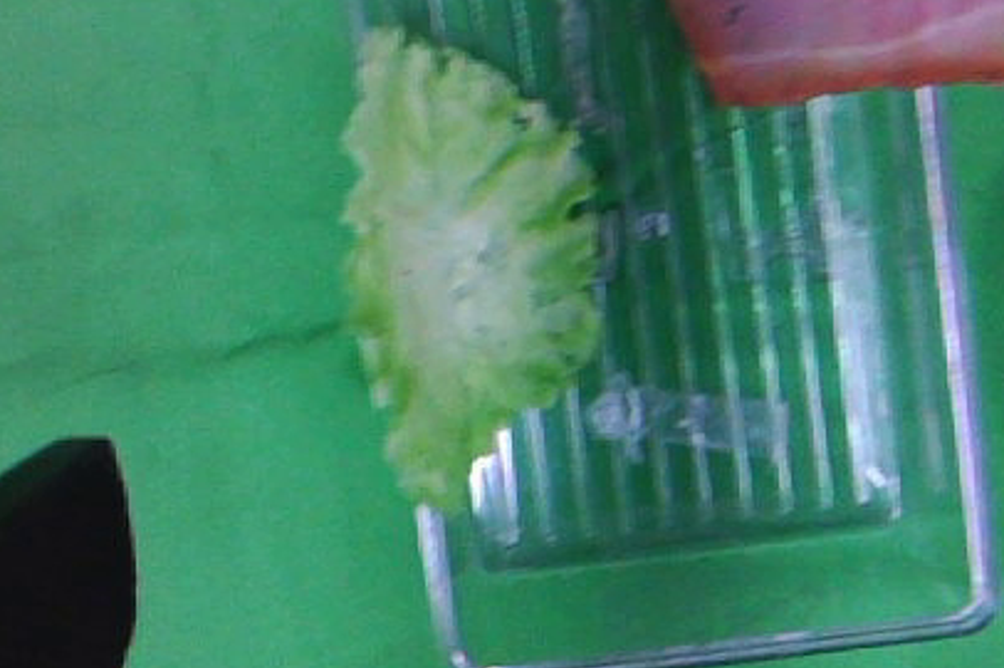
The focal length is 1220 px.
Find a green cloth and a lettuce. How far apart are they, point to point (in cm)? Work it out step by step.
Green cloth: pixel (72, 58), depth ≈ 31.9 cm
Lettuce: pixel (473, 256), depth ≈ 31.8 cm
Gap in the image plane ≈ 11.6 cm
Depth gap = 31.9 − 31.8 = 0.1 cm
Distance = √(gap in the image plane² + depth gap²) = √(11.6² + 0.1²) = 11.6 cm
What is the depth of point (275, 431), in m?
0.331
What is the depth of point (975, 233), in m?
0.334
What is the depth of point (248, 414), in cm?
33.0
